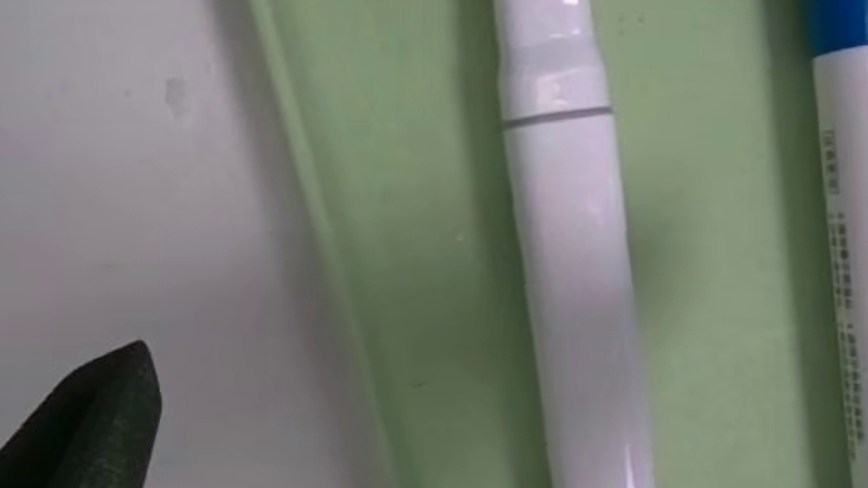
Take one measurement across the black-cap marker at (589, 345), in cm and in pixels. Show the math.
True size ≈ 1.6 cm
Endpoints: (534, 352), (640, 340)
Size in the image = √((640 - 534)² + (352 - 340)²) = 107 px
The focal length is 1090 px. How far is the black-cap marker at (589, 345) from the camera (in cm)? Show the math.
Depth = focal length × true size / size in the image = 1090 × 1.6 / 107 = 16.3 cm
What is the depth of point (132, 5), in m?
0.163
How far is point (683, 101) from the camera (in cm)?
17.1
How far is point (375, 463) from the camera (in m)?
0.178
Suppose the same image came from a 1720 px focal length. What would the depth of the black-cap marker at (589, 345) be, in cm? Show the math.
Depth = focal length × true size / size in the image = 1720 × 1.6 / 107 = 25.7 cm
